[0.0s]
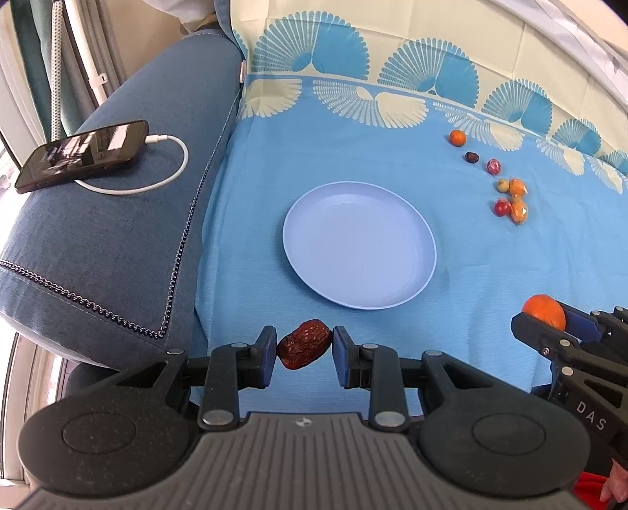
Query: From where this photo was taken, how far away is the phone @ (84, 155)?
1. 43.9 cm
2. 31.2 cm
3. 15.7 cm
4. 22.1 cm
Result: 4
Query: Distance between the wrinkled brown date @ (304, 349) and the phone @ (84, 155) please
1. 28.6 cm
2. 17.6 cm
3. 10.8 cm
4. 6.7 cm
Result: 1
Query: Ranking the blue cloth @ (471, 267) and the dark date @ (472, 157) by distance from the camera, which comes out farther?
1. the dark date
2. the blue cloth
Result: 1
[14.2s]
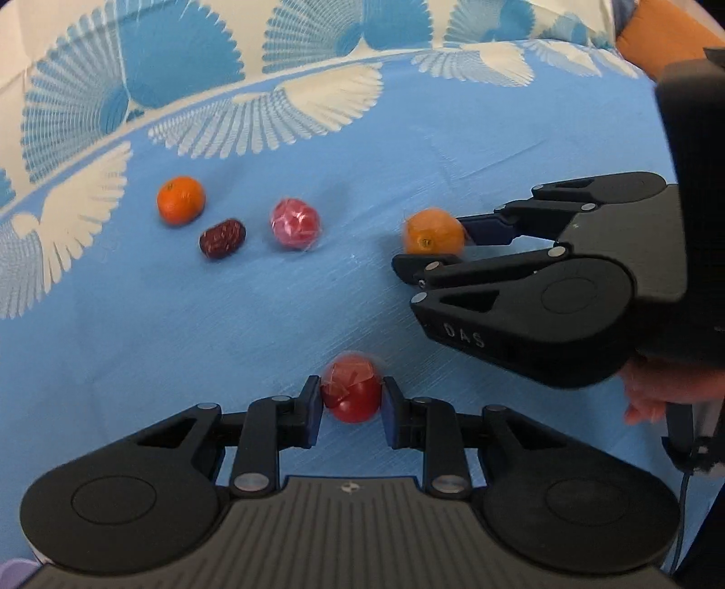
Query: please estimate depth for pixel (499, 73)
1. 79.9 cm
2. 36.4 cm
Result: 2
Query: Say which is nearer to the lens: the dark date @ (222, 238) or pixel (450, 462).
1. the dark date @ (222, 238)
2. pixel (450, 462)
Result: 2
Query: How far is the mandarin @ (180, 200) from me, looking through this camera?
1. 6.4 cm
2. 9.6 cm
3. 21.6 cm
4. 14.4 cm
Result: 3
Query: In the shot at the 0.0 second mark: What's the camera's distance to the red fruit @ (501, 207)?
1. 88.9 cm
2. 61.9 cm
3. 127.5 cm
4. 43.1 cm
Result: 4
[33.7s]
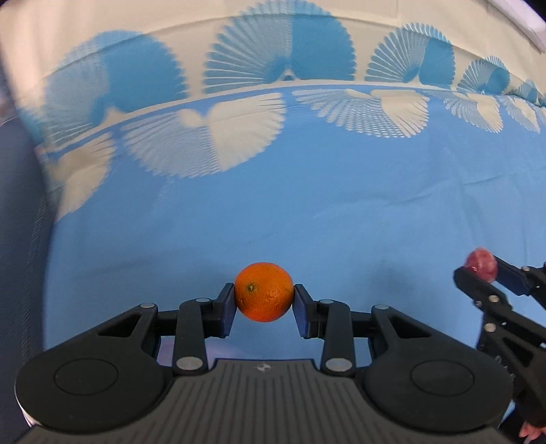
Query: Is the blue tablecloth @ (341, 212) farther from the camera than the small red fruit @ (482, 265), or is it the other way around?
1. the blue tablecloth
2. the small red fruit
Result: 1
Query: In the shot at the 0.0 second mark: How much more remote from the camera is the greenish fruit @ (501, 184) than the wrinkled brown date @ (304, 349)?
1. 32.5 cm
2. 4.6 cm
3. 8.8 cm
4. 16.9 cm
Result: 1
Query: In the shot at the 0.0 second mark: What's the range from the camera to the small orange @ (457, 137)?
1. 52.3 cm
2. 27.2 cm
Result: 1
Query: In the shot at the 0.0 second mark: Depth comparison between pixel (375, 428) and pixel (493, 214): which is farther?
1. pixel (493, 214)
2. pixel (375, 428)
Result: 1
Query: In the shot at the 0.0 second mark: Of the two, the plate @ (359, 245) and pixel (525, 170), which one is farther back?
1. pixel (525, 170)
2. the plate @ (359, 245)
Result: 1
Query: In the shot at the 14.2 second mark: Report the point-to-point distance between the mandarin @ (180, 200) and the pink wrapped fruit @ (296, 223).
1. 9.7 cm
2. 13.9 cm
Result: 1
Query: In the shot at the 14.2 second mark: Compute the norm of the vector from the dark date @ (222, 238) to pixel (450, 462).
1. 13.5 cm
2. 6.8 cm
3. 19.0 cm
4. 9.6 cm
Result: 3
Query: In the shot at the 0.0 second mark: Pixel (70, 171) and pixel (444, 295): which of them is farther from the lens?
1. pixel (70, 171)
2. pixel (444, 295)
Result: 2
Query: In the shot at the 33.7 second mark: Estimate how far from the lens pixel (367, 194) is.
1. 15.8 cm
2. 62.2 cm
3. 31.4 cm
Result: 3
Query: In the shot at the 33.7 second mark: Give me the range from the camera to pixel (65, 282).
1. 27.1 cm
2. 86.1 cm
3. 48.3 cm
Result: 1
